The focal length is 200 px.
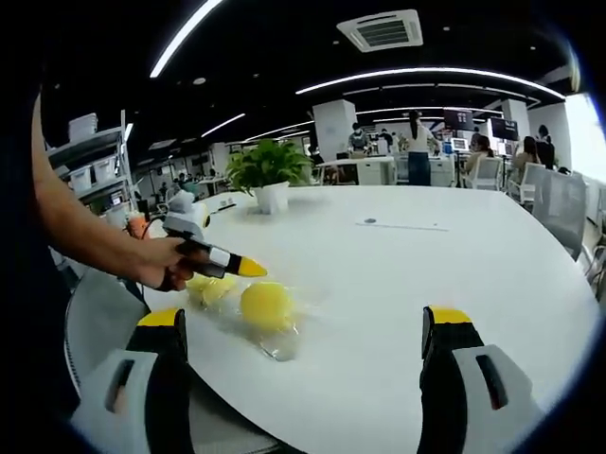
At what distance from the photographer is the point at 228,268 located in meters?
0.279

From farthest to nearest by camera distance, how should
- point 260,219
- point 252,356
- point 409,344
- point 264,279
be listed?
point 260,219 → point 264,279 → point 252,356 → point 409,344

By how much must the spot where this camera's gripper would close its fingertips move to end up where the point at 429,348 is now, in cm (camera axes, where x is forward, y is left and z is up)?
(-6.2, -4.7, -0.3)

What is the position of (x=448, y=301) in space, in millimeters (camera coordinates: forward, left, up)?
(246, -236, -129)

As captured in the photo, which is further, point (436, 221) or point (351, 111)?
point (351, 111)

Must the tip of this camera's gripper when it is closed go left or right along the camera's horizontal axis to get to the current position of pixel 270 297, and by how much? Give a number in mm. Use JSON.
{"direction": "left", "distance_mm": 60}

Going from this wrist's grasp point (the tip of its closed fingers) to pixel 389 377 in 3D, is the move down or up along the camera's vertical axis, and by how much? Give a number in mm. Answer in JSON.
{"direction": "down", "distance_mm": 126}

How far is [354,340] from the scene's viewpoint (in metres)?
0.234

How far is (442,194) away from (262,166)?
0.831 metres

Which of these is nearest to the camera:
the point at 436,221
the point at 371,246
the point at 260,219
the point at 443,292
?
the point at 443,292

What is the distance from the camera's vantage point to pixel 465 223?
1.553 ft

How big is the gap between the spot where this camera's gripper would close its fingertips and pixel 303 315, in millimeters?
195

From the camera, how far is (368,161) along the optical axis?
3.028 m

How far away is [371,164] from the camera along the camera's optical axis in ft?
9.935

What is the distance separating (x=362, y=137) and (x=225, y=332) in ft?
15.730

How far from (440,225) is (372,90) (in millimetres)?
5548

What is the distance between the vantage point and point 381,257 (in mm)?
416

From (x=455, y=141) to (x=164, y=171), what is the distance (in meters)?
7.769

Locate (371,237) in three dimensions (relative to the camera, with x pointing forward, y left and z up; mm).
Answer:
(511, -179, -39)

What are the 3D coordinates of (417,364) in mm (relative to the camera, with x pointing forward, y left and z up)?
(169, -138, -174)

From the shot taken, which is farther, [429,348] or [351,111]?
[351,111]

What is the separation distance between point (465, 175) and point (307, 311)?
110.05 inches

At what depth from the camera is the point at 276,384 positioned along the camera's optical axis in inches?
7.18

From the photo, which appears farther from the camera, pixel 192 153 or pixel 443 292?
pixel 192 153

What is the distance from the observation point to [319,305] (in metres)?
0.316

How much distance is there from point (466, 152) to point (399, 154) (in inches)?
48.32

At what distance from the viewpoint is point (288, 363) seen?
0.213m
